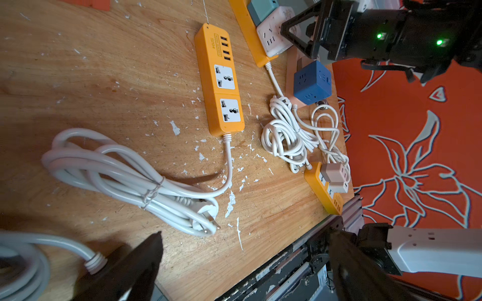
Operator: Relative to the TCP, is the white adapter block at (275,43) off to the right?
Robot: yep
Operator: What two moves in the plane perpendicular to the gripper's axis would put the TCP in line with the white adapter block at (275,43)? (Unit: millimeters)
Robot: 57mm right / 105mm up
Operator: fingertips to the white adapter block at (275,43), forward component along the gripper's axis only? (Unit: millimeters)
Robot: 288mm
